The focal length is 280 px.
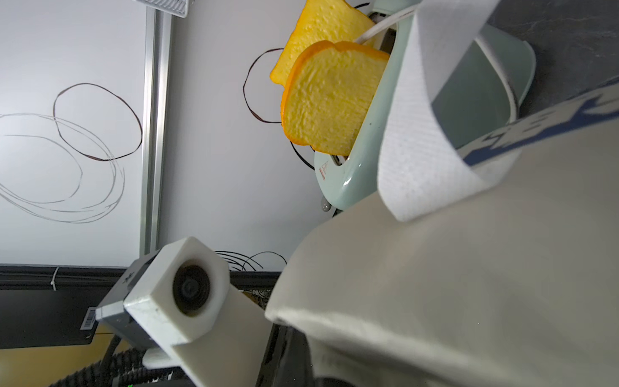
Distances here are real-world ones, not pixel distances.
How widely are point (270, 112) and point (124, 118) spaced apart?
0.733 feet

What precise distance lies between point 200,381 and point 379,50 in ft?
0.87

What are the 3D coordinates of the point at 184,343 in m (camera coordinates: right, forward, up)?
(-0.053, 0.126, -0.059)

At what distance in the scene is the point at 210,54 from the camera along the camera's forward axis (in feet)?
1.31

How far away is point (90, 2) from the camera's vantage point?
1.098ft

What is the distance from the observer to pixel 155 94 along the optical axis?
1.306ft

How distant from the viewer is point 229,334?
146 mm

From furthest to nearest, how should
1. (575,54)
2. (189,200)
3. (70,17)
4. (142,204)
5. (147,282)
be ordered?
1. (189,200)
2. (142,204)
3. (70,17)
4. (575,54)
5. (147,282)

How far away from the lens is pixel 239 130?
1.579ft

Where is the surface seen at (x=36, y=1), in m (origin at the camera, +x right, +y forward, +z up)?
(-0.327, 0.324, 0.216)

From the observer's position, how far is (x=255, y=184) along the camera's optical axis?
55.8 cm

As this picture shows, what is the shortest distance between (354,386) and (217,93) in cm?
44.1

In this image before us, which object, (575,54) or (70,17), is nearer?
(575,54)

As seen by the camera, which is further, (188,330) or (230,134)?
(230,134)

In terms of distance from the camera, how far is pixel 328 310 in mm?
79

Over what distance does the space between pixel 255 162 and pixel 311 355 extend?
473 mm

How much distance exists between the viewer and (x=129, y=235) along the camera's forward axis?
0.56 meters
